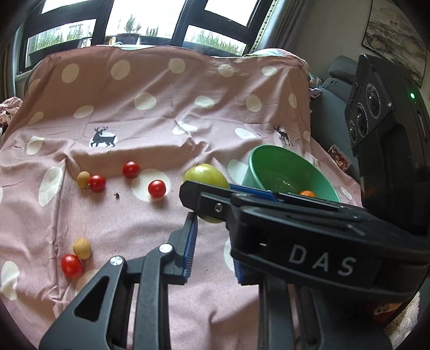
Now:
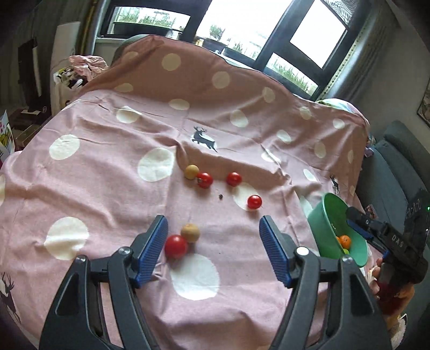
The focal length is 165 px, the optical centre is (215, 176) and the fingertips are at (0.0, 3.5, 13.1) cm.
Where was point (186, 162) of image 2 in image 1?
[78, 171]
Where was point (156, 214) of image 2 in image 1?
[46, 238]
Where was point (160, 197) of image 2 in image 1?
[48, 219]
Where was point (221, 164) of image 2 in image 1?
[113, 159]
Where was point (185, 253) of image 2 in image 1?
[82, 271]
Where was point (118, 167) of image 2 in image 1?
[26, 202]
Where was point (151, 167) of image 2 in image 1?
[46, 190]
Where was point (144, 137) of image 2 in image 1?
[44, 162]
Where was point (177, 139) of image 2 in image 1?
[67, 151]
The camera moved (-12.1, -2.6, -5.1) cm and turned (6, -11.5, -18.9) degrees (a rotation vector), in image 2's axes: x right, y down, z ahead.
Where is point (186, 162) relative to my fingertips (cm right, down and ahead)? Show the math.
Same point in image 1: (78, 171)
Lens distortion: too large to triangulate
Depth: about 30.0 cm
Right of the camera = (x - centre x) * depth / focal length = (186 - 215) * 30.0 / 165 = -5.3 cm
Down from the camera = (y - centre y) * depth / focal length = (162 - 176) * 30.0 / 165 = -2.5 cm
From the fingertips = (right, down, depth) - fingertips = (-5.3, -2.5, 30.0) - (0.0, 3.5, 13.1) = (-5.3, -6.0, 16.9) cm
Would closing now pinch that exact spot? no
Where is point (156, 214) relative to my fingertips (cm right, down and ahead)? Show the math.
Same point in image 1: (46, 238)
Lens distortion: too large to triangulate
Depth: about 19.1 cm
Right of the camera: about -7.3 cm
Down from the camera: about 4.7 cm
From the fingertips = (right, down, depth) - fingertips = (-7.3, 4.7, 19.1) - (0.0, 3.5, 13.1) = (-7.3, 1.2, 6.0) cm
Would closing now pinch that exact spot? no
